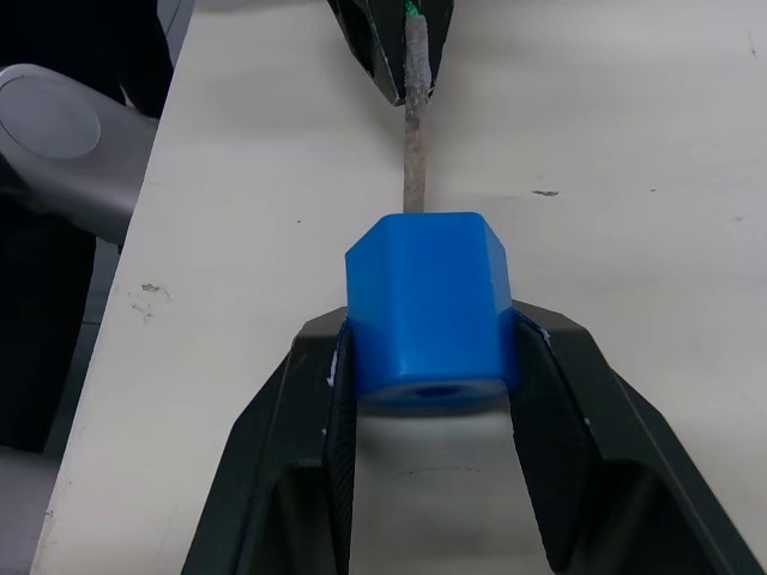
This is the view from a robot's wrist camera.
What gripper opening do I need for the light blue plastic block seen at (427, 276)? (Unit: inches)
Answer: 1.2 inches
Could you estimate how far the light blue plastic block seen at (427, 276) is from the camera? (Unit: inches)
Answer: 3.1 inches
